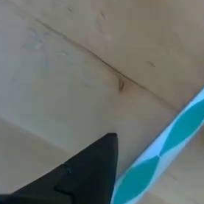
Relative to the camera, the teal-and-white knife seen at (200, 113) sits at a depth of 9.5 cm.
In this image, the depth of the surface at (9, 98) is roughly 10.8 cm.
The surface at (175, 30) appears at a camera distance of 8.8 cm.
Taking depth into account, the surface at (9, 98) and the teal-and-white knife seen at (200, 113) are 8.0 cm apart.
